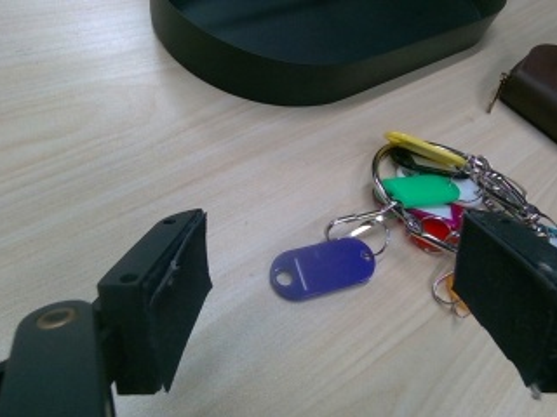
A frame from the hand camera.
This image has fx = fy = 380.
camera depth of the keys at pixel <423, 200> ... 18 cm
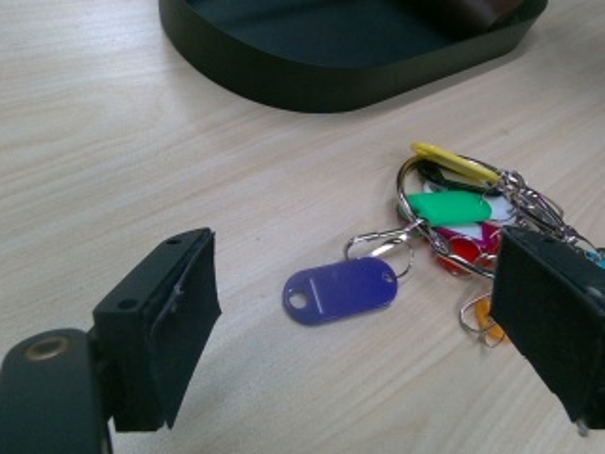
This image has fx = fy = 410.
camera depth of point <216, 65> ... 20 cm
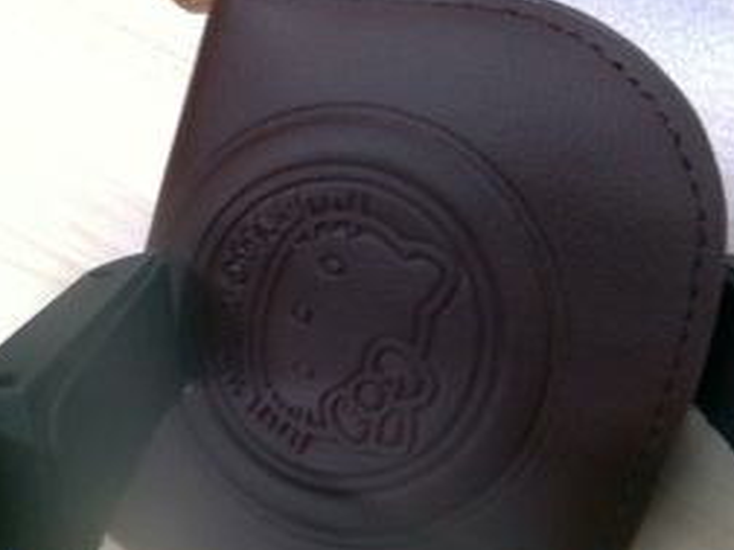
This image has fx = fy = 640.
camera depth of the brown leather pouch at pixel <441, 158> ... 9 cm
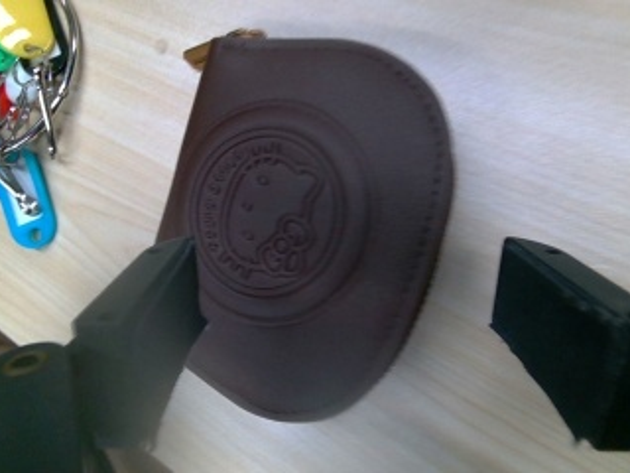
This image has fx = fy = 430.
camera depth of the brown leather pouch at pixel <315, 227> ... 12 cm
